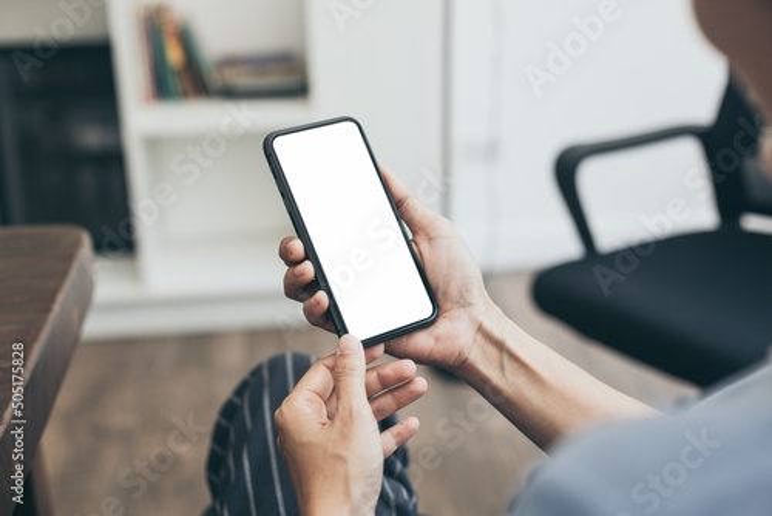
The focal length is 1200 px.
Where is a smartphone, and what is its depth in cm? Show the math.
Pixel: (351, 229)
Edges: (303, 125), (399, 336)
Span in the image = sqrt((399 - 303)^2 + (336 - 125)^2) = 232 px
Actual span: about 14.4 cm
Distance = focal length * actual span / span in the image = 1200 * 14.4 / 232 = 74.5 cm
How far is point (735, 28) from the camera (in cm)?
45.9
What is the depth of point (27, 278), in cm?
68.2
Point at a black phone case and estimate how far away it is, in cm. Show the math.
Pixel: (312, 249)
Edges: (281, 132), (399, 336)
Span in the image = sqrt((399 - 281)^2 + (336 - 132)^2) = 236 px
Actual span: about 14.3 cm
Distance = focal length * actual span / span in the image = 1200 * 14.3 / 236 = 72.7 cm
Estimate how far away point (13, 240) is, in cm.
72.7
